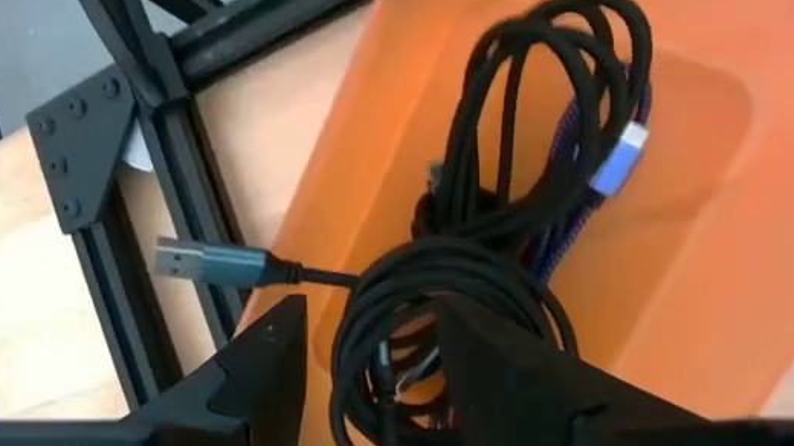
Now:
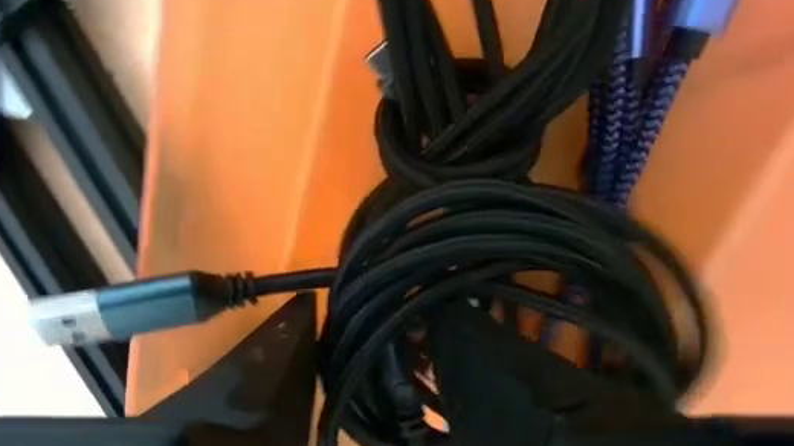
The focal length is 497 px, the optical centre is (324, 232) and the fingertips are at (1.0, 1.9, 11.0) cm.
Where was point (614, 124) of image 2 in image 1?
[544, 241]
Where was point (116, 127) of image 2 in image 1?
[214, 191]
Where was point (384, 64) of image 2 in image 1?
[436, 173]
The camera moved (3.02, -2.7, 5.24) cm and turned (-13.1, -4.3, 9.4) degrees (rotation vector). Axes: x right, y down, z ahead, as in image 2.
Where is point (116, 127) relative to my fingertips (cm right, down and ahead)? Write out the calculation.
In image 1: (214, 191)
Lens distortion: small
With the camera's turn undone = (214, 191) rotated by (13.1, 4.3, -9.4) degrees = (234, 91)
Disparity in x = 234 − 116 = 118 px
Pixels from centre = 234 − 324 = -90 px
Depth = (focal length × move right − pixels from centre × move ahead) ÷ disparity = (497 × 3.02 − (-90) × 5.24) ÷ 118 = (1500.94 − (-471.6)) ÷ 118 = 1972.54 ÷ 118 = 16.7 cm
Right of the camera = (x − centre x) × depth ÷ focal length = (116 − 324) × 16.7 ÷ 497 = -7.0 cm
Down from the camera = (y − centre y) × depth ÷ focal length = (127 − 232) × 16.7 ÷ 497 = -3.5 cm
From the fingertips = (right, down, depth) − fingertips = (-7.0, -3.5, 16.7) − (1.0, 1.9, 11.0) = (-8.0, -5.4, 5.7) cm
If I closed now, would that point be between the fingertips? no
